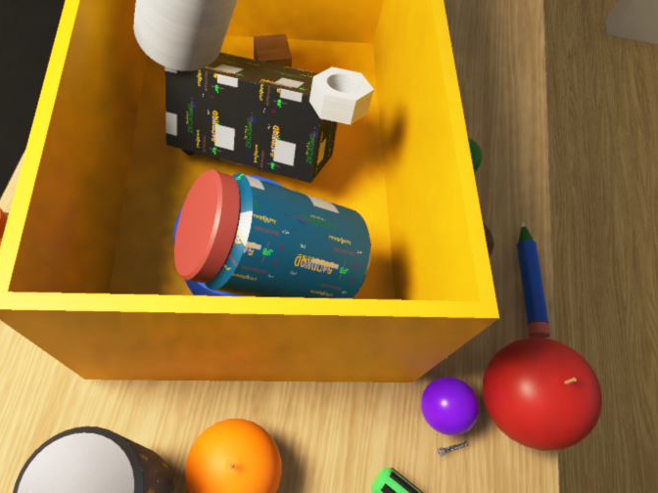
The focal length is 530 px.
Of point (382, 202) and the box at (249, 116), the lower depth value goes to the box at (249, 116).
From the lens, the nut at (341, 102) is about 37.1 centimetres away.
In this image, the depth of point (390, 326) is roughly 29.2 centimetres.
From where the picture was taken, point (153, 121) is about 51.0 centimetres away.
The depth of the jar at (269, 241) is 31.0 centimetres.
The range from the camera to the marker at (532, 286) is 46.9 centimetres.
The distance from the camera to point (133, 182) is 47.9 centimetres.
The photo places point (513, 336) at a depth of 46.3 centimetres.
